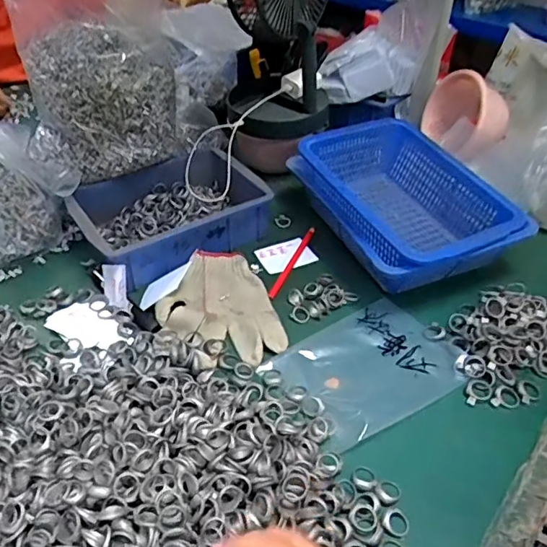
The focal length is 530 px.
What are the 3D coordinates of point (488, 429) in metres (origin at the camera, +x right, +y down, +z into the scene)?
(0.213, 0.154, 0.528)

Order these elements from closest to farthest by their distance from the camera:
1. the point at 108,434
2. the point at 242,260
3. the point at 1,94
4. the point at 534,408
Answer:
the point at 108,434 → the point at 534,408 → the point at 242,260 → the point at 1,94

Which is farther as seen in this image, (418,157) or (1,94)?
(1,94)

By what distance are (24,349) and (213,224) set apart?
0.895 ft

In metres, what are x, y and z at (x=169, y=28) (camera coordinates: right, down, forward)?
(-0.228, -0.540, 1.175)

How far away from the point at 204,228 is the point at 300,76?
330 mm

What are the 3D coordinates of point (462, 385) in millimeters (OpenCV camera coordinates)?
(200, 119, 565)

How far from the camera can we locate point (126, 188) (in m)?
0.787

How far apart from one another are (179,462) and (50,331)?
0.259 meters

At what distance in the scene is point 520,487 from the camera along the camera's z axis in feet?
1.564

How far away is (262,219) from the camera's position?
0.745 metres

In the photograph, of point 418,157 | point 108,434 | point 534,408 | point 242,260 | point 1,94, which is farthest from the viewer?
point 1,94

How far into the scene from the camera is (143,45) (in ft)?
2.655

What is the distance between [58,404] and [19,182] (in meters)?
0.349

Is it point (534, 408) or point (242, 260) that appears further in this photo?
point (242, 260)

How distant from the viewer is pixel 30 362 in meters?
0.575

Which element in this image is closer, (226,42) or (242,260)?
(242,260)

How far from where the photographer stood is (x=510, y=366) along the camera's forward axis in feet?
1.872

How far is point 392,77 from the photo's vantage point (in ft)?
3.235

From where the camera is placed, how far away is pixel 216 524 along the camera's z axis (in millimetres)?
420

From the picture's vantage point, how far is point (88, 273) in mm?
713

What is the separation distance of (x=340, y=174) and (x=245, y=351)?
0.332m

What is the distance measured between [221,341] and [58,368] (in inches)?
6.99
